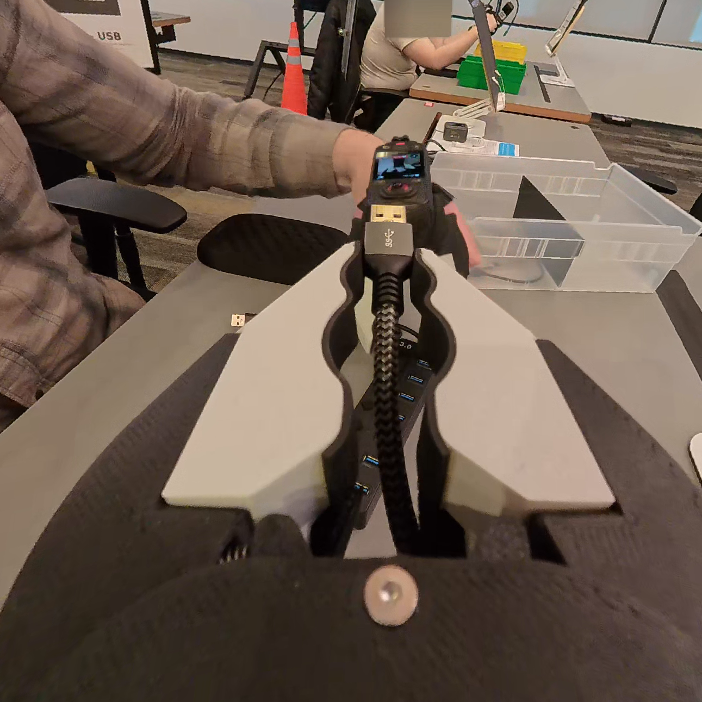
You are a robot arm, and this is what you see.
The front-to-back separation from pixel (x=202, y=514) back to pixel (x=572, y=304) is 17.4in.
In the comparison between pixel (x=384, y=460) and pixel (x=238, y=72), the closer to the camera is pixel (x=384, y=460).
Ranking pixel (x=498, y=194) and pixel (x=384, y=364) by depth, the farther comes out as pixel (x=498, y=194).
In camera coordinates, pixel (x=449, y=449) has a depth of 2.8in.
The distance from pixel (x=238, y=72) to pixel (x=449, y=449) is 218.0in.
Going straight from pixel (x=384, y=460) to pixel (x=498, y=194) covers 24.5in.
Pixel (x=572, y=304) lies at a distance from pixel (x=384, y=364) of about 18.7in.
